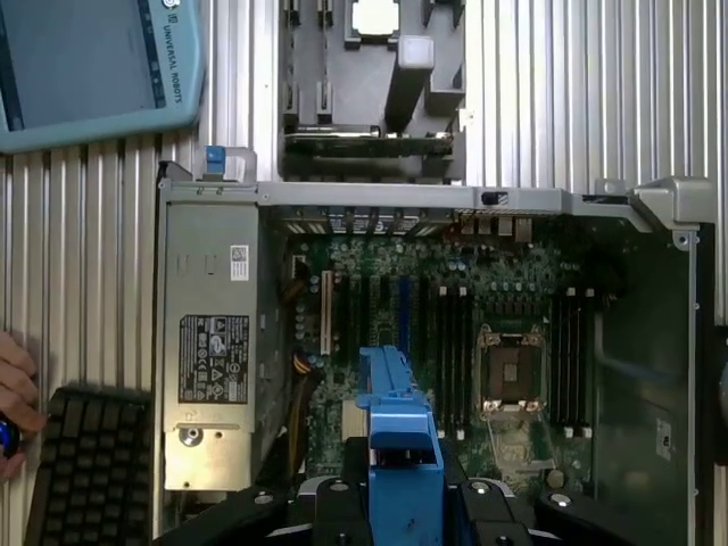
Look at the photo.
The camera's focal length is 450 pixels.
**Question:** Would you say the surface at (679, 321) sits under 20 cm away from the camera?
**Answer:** No.

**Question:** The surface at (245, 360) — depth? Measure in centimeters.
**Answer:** 32.4 cm.

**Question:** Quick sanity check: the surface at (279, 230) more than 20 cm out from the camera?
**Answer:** Yes.

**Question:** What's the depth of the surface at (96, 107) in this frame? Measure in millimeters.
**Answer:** 456 mm.

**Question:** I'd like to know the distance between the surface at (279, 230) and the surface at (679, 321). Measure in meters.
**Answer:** 0.342 m.

